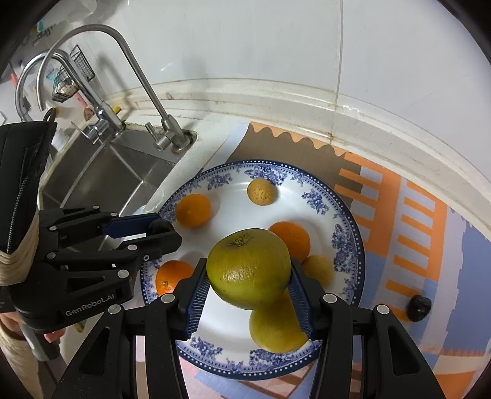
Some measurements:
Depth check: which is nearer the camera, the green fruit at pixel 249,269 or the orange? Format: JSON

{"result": "green fruit"}

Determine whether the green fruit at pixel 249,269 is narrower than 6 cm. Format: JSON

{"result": true}

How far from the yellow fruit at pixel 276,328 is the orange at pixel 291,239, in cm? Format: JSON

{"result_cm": 6.6}

